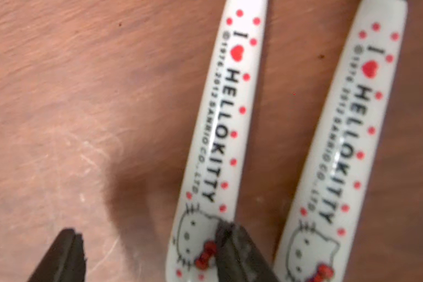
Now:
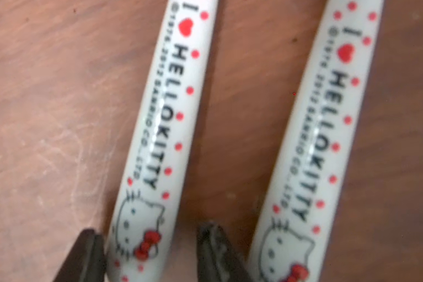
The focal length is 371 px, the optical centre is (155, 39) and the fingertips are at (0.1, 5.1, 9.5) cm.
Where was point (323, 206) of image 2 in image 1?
[348, 210]
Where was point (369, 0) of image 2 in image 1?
[392, 22]
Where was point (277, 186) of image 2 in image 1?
[304, 191]
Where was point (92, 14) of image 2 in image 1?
[136, 28]
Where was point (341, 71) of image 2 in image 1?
[365, 85]
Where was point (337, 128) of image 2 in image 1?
[361, 138]
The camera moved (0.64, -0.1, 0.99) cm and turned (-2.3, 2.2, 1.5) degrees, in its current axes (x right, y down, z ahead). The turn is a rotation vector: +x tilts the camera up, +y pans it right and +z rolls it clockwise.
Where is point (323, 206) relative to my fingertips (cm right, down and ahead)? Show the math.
Same point in image 1: (348, 210)
Lens distortion: small
Corrected for the turn = (348, 210) rotated by (2.3, -2.2, -1.5) degrees = (331, 185)
Shift in y = 185 − 206 = -21 px
Pixels from centre = 185 − 39 = 146 px
Depth = (focal length × move down − pixels from centre × move ahead) ÷ shift = (371 × (-0.1) − 146 × 0.99) ÷ (-21) = (-37.1 − 144.54) ÷ (-21) = -181.64 ÷ (-21) = 8.6 cm
Right of the camera ≈ 3.9 cm
Down from the camera ≈ 3.6 cm
From the fingertips = (right, down, depth) − fingertips = (3.9, 3.6, 8.6) − (0.1, 5.1, 9.5) = (3.8, -1.5, -0.9) cm
If I closed now, would that point be between the fingertips? maybe
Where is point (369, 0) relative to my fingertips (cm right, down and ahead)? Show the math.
Same point in image 1: (392, 22)
Lens distortion: small
Corrected for the turn = (392, 22) rotated by (2.3, -2.2, -1.5) degrees = (372, 2)
Shift in x = 372 − 369 = 3 px, too small to triangulate
Depth ≈ 8.0 cm
Right of the camera = (x − centre x) × depth ÷ focal length = (369 − 155) × 8.0 ÷ 371 = 4.6 cm
Down from the camera = (y − centre y) × depth ÷ focal length = (0 − 39) × 8.0 ÷ 371 = -0.8 cm
From the fingertips = (right, down, depth) − fingertips = (4.6, -0.8, 8.0) − (0.1, 5.1, 9.5) = (4.5, -5.9, -1.5) cm
If I closed now, would that point be between the fingertips? no
